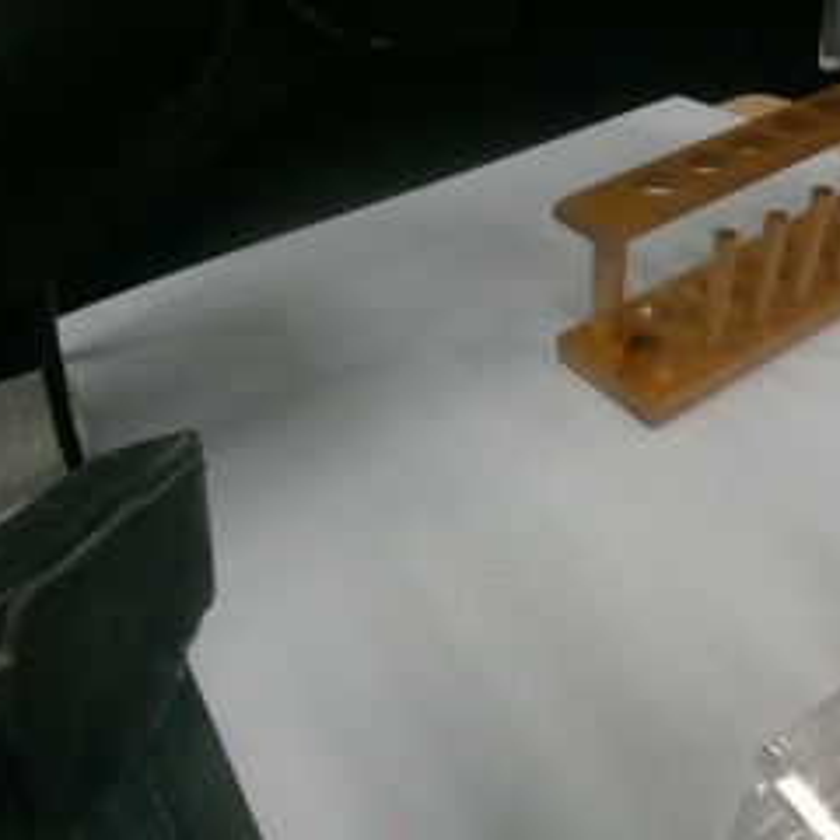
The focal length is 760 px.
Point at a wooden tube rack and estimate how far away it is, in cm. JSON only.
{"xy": [659, 348], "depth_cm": 35.3}
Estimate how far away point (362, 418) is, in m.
0.36
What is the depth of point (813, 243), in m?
0.34
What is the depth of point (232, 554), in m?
0.30
